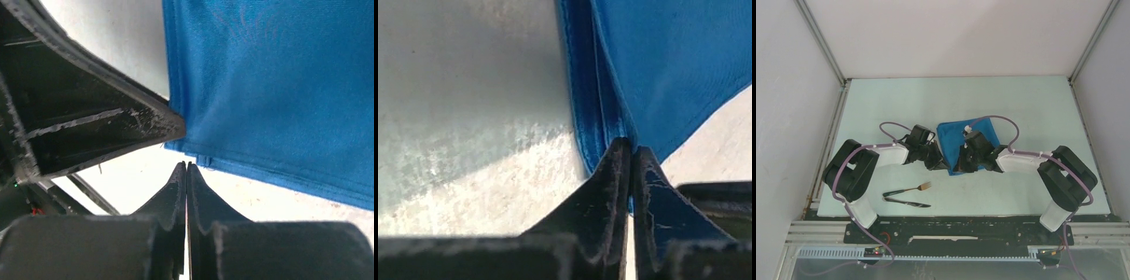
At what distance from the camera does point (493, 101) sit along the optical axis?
12.1 cm

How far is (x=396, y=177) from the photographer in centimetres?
11.8

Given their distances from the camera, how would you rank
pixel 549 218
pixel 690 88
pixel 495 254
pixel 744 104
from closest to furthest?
pixel 495 254 → pixel 549 218 → pixel 690 88 → pixel 744 104

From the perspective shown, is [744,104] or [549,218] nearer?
[549,218]

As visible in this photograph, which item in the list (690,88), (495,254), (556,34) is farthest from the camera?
(690,88)

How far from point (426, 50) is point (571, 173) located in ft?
0.259

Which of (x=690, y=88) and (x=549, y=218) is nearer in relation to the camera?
(x=549, y=218)

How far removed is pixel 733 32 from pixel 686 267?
0.160 m

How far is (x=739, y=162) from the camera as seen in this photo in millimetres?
288

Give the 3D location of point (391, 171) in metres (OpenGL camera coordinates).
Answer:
(-0.039, -0.007, -0.116)

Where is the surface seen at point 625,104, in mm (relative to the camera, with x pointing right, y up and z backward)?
(20, 12, -151)

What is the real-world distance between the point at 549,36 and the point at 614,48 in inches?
0.94

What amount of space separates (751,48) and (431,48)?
0.467ft

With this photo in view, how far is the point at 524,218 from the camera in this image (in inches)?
6.53

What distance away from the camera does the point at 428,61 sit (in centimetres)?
10.2

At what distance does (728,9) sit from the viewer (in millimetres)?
161

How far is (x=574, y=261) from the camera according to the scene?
39 millimetres

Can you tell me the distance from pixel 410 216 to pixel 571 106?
53mm

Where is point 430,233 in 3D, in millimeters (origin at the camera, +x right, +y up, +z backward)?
(-37, -26, -139)

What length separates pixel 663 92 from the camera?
0.165 m

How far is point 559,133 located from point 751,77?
11.0 centimetres

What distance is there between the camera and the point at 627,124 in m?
0.158

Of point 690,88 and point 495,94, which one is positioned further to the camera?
point 690,88
